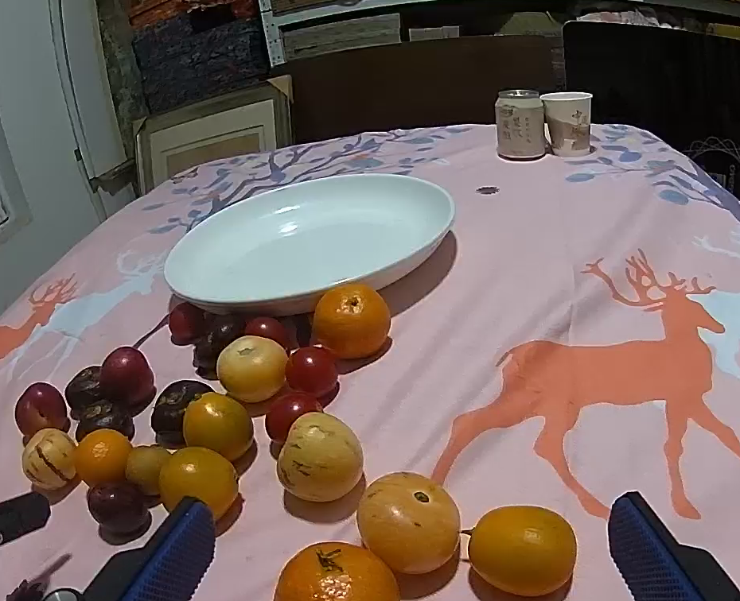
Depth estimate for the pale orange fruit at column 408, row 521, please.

16.5 centimeters.

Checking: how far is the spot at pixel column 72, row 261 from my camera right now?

57.3 centimeters.

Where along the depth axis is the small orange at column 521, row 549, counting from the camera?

14.7 centimeters.

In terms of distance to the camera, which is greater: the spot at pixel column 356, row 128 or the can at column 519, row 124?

The spot at pixel column 356, row 128.

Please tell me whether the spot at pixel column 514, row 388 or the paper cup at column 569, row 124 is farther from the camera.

The paper cup at column 569, row 124.

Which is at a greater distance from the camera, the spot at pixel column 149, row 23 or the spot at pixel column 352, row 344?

The spot at pixel column 149, row 23.

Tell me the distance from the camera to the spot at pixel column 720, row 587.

5.7 centimeters.

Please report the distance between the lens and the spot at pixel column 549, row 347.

27.6 centimeters.

